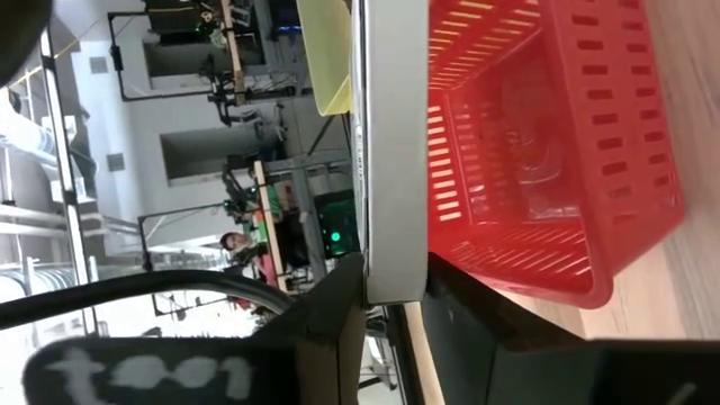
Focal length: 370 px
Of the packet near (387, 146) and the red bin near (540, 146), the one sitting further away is the red bin.
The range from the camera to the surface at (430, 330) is 97mm.
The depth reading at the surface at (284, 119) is 5119mm.
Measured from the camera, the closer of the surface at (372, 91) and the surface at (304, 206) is the surface at (372, 91).
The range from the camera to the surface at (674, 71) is 119mm.
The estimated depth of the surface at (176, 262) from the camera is 3350mm.
